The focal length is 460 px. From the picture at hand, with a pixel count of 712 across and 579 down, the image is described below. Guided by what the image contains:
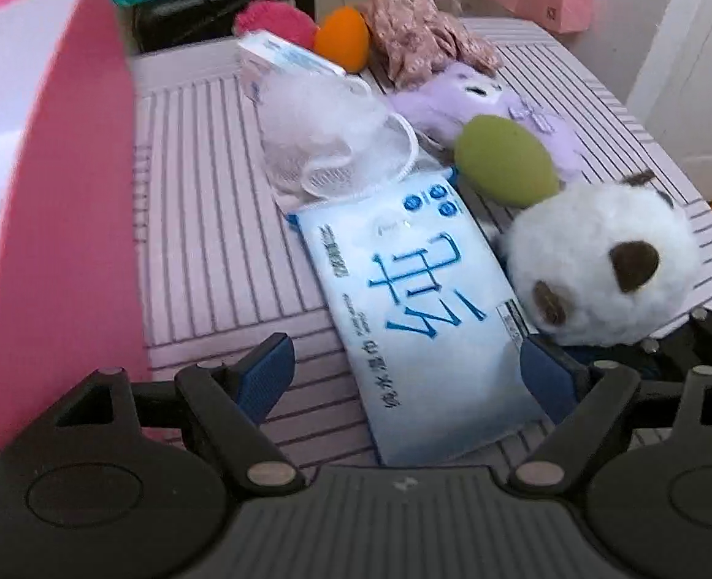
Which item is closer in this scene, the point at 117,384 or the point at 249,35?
the point at 117,384

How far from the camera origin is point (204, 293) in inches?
7.75

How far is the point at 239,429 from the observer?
75 millimetres

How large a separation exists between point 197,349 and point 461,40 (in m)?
0.236

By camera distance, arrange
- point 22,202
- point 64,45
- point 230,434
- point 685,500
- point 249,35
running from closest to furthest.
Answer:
point 685,500
point 230,434
point 22,202
point 64,45
point 249,35

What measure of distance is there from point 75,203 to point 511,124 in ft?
0.608

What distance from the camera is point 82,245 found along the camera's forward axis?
0.445 feet

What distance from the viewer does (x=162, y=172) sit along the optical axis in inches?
9.31

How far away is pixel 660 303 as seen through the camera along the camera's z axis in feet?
0.453

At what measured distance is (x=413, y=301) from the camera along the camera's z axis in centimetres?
17.5

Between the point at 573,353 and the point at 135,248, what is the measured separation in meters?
0.203

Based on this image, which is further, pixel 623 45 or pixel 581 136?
pixel 623 45

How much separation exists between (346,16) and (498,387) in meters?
0.234

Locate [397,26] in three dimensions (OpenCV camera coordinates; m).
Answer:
(0.021, -0.149, 0.230)

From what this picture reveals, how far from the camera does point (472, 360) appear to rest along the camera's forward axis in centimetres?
16.3

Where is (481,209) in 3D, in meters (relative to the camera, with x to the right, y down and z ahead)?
(0.058, -0.037, 0.205)

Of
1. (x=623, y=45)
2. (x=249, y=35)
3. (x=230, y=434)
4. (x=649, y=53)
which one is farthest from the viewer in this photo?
(x=623, y=45)

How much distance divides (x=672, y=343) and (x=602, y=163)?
0.152 m

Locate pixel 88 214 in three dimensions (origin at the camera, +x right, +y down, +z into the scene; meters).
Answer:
(-0.100, -0.025, 0.148)

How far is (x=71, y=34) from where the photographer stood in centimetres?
13.7

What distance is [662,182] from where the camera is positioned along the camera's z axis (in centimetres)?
24.3

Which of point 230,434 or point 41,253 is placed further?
point 41,253

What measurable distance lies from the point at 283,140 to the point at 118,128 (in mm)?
99
